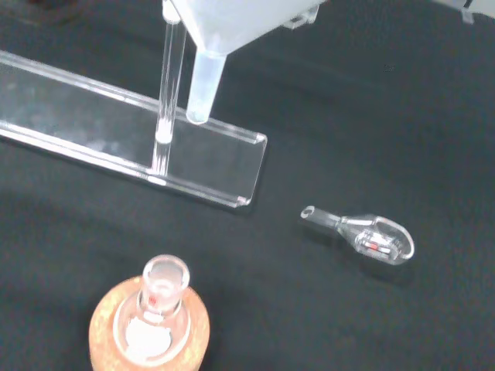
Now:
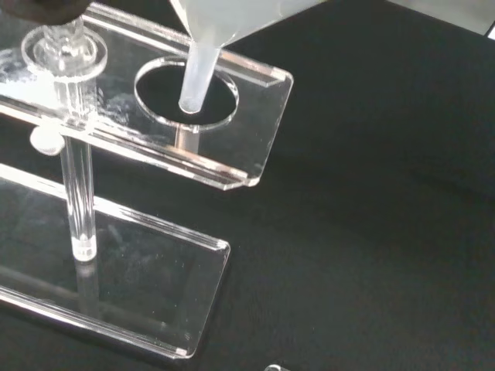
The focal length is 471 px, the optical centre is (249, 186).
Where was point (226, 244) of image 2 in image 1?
[263, 137]
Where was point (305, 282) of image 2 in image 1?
[324, 164]
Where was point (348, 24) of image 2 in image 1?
out of view
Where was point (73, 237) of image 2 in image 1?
[158, 122]
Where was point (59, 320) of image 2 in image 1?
[152, 180]
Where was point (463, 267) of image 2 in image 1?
[442, 158]
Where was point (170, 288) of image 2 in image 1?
[226, 165]
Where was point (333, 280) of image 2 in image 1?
[345, 164]
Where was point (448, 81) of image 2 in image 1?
[422, 36]
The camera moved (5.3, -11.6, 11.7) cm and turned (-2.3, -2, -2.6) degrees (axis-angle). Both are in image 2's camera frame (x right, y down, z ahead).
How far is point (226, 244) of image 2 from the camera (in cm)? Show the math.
In image 1: (263, 137)
Lens distortion: small
With the camera's turn undone = (263, 137) rotated by (2.3, 2, 2.6) degrees = (282, 119)
Disparity in y = 119 − 244 = -125 px
Pixels from centre = 119 − 186 = -67 px
Depth = (focal length × move down − pixels from centre × move ahead) / disparity = (471 × (-11.6) − (-67) × 11.7) / (-125) = (-5463.6 − (-783.9)) / (-125) = -4679.7 / (-125) = 37.4 cm
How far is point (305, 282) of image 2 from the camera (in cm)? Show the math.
In image 1: (324, 164)
Lens distortion: small
With the camera's turn undone = (324, 164) rotated by (2.3, 2, 2.6) degrees = (343, 149)
Disparity in y = 149 − 282 = -133 px
Pixels from centre = 149 − 186 = -37 px
Depth = (focal length × move down − pixels from centre × move ahead) / disparity = (471 × (-11.6) − (-37) × 11.7) / (-133) = (-5463.6 − (-432.9)) / (-133) = -5030.7 / (-133) = 37.8 cm
